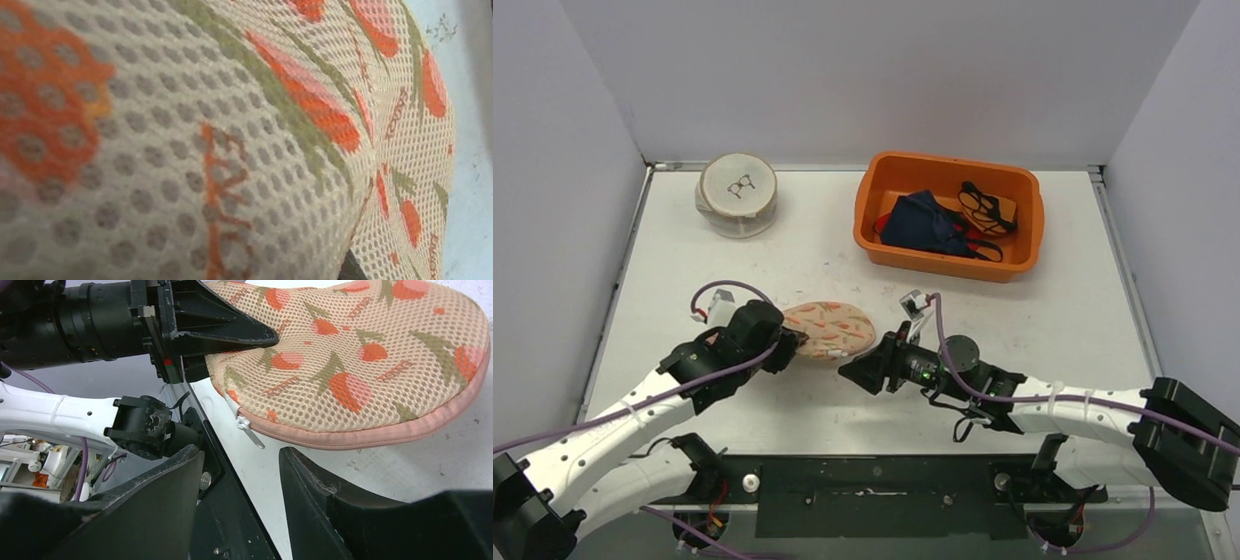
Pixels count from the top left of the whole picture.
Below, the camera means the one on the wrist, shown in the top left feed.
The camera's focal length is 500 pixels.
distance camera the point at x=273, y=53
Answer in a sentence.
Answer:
The distance between the lens and the point at x=273, y=53 is 9.8 cm.
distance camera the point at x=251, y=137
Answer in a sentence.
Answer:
The distance between the lens and the point at x=251, y=137 is 7.6 cm.
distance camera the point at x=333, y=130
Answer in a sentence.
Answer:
The distance between the lens and the point at x=333, y=130 is 9.7 cm.
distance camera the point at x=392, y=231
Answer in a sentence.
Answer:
The distance between the lens and the point at x=392, y=231 is 17.1 cm.
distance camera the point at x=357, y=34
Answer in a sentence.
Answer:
The distance between the lens and the point at x=357, y=34 is 15.6 cm.
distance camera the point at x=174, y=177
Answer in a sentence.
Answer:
The distance between the lens and the point at x=174, y=177 is 6.4 cm.
